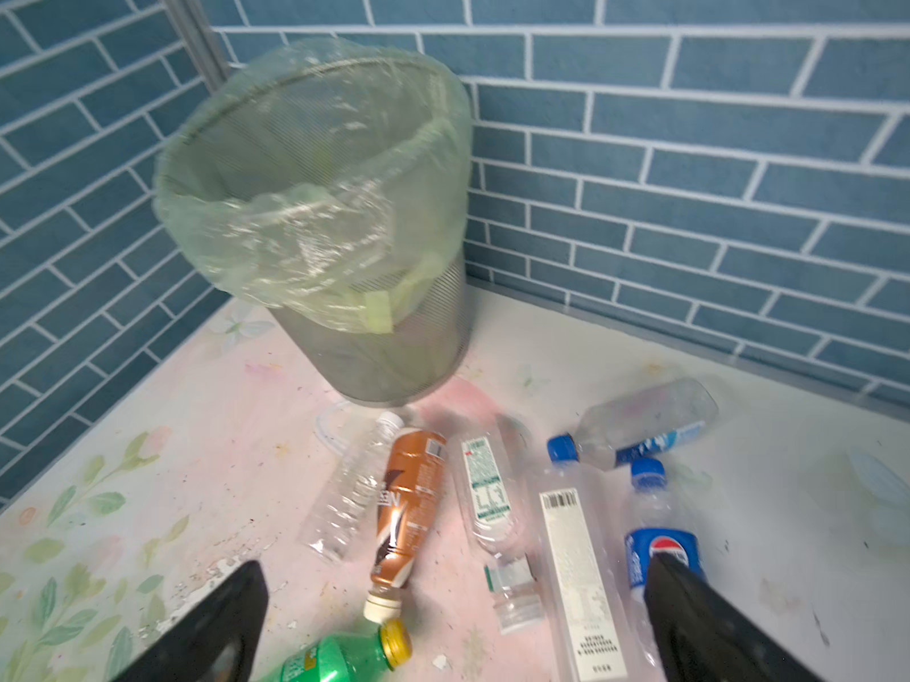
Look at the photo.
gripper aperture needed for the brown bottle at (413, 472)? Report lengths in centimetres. 5.0 cm
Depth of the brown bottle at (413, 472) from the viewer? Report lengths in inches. Somewhere near 14.8 in.
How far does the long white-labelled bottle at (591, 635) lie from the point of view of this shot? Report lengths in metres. Close to 0.284 m.
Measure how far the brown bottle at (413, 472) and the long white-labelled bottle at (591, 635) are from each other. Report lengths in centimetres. About 18.9 cm apart.
